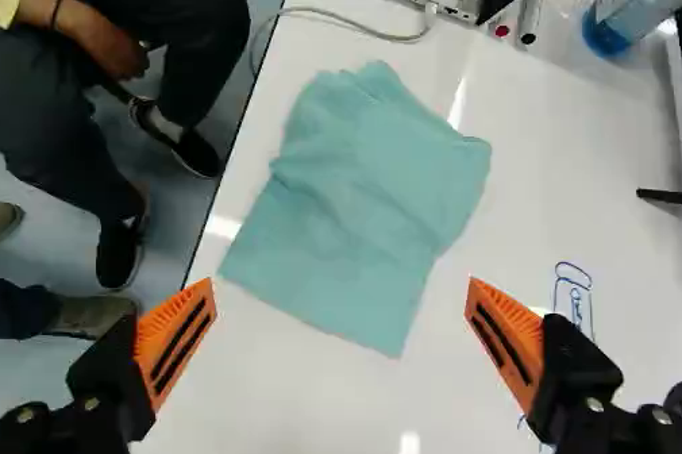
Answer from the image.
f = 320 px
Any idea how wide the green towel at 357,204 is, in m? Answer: Approximately 0.169 m.
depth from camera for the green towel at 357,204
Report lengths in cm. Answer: Roughly 27.5 cm.
